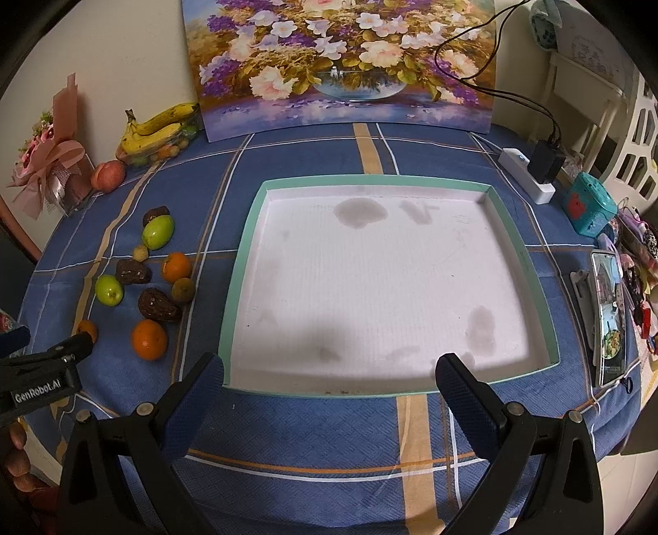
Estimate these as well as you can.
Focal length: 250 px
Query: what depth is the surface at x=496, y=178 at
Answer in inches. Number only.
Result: 12.1
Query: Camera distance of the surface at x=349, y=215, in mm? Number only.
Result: 273
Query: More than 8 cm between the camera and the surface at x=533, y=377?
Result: yes
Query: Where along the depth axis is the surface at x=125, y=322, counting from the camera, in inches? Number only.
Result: 8.8
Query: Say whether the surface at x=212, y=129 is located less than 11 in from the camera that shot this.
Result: no
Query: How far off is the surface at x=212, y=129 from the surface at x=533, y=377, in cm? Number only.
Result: 61.7
